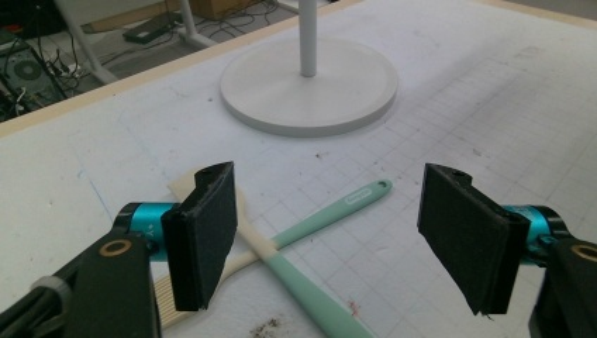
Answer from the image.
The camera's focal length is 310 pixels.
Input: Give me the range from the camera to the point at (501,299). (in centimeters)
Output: approx. 7.0 centimeters
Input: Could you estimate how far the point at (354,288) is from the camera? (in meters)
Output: approx. 0.196 meters
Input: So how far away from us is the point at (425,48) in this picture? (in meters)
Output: approx. 0.424 meters
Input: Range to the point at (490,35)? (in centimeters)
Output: approx. 44.9 centimeters
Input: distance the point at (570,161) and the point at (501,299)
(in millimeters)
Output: approx. 281 millimeters
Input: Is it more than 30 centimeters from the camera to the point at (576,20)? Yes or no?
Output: yes
